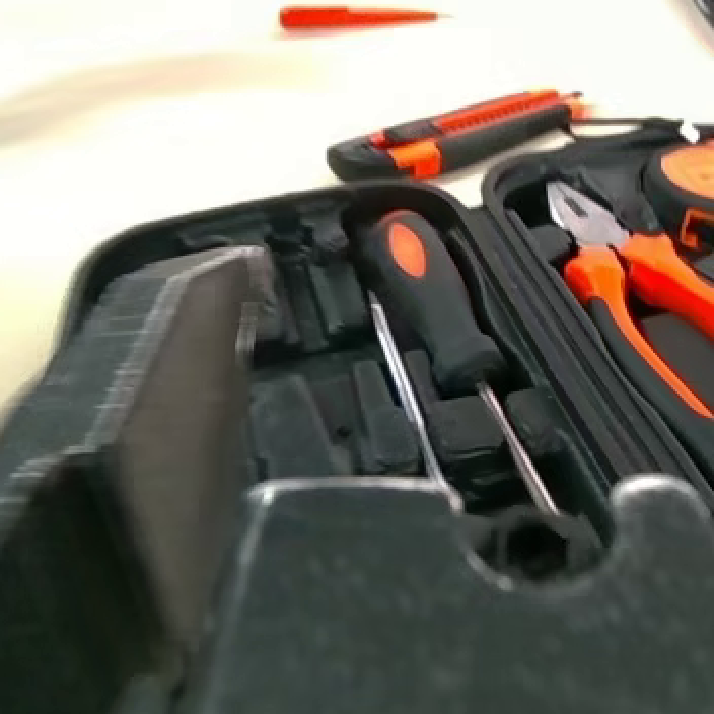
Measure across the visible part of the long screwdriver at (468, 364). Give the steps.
True size ~ 2.1 cm
Endpoints: (437, 381), (498, 349)
Size in pixels = sqrt((498 - 437)**2 + (381 - 349)**2) = 69 px
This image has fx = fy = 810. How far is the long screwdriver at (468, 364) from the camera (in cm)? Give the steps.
Depth = focal length * true size / size in pixels = 810 * 2.1 / 69 = 24.7 cm
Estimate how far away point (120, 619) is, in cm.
6.9
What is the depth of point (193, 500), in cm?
8.2
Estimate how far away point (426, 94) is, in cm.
45.3
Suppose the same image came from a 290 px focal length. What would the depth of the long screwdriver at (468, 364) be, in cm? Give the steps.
Depth = focal length * true size / size in pixels = 290 * 2.1 / 69 = 8.8 cm
